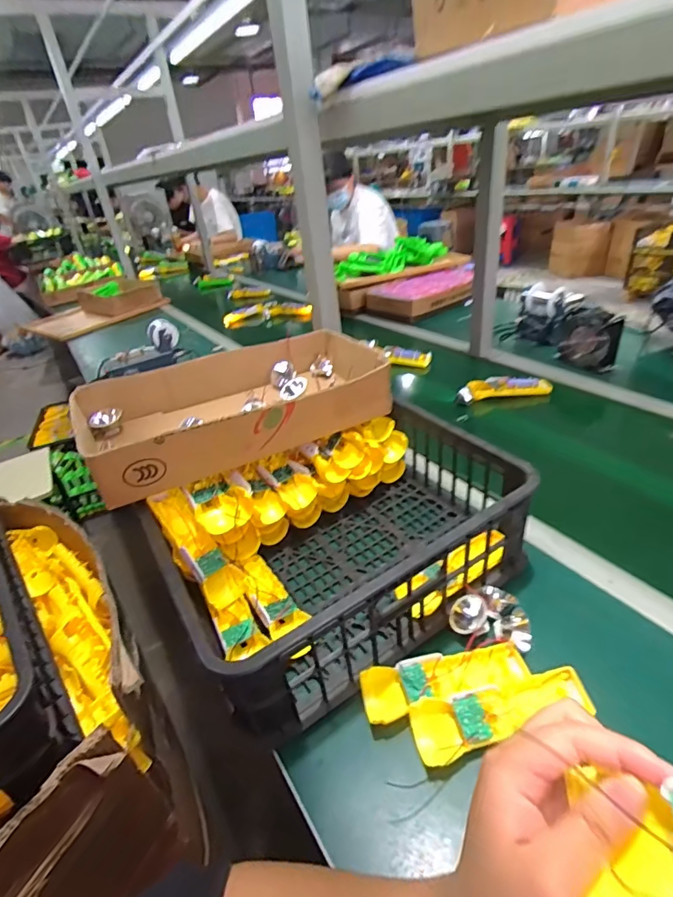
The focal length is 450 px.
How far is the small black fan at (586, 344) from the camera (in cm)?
100.9
